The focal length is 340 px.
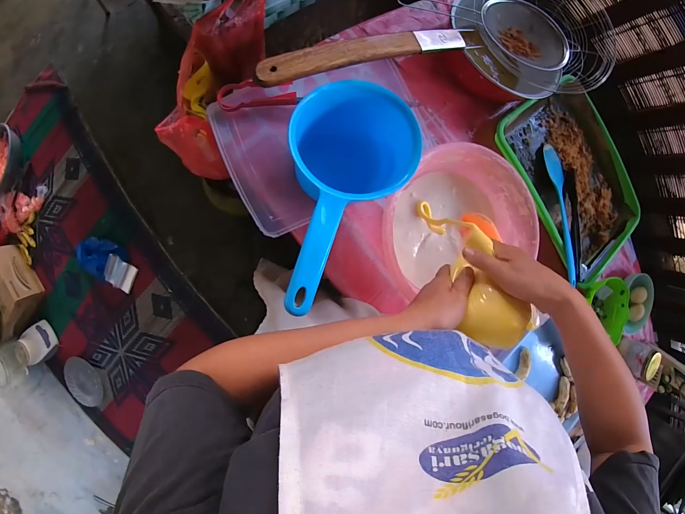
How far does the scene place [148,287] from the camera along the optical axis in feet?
3.642

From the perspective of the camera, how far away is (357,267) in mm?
462

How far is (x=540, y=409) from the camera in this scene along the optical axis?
0.192 meters

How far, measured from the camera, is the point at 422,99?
18.75 inches

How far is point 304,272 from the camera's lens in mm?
313

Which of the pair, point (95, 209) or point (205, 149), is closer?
point (205, 149)

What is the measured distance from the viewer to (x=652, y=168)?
873mm

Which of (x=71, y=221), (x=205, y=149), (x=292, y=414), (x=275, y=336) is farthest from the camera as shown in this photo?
(x=71, y=221)

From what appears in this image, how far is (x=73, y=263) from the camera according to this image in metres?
1.000

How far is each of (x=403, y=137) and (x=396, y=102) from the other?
0.146 ft

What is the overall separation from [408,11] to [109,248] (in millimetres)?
1219

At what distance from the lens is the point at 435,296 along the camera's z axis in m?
0.314

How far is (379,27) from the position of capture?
17.61 inches

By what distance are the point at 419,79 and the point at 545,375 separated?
582 millimetres

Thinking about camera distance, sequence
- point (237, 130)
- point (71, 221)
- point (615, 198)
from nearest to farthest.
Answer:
point (237, 130), point (615, 198), point (71, 221)

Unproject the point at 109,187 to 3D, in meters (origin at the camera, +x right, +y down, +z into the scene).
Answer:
(-0.897, -0.280, 1.037)

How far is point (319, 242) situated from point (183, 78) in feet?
1.335

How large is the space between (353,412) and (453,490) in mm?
71

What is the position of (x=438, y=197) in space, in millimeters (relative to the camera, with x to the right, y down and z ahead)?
(142, -89, 478)

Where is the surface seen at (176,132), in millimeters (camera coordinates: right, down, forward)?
(-239, -181, 414)

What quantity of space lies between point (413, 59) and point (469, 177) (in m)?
0.217

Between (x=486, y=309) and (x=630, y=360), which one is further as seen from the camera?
(x=630, y=360)

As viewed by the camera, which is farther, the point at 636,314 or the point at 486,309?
the point at 636,314
